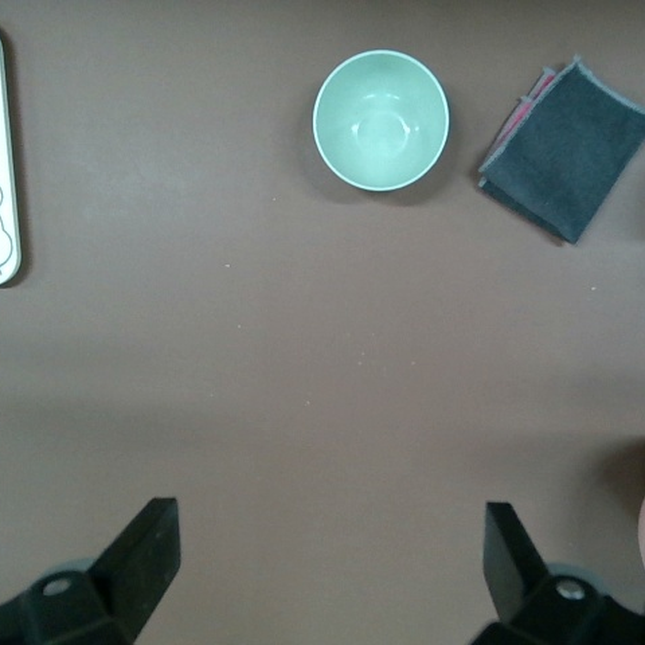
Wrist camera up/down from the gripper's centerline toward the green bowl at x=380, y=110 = up
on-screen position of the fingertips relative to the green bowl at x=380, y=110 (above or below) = below
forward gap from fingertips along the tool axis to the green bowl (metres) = 0.36
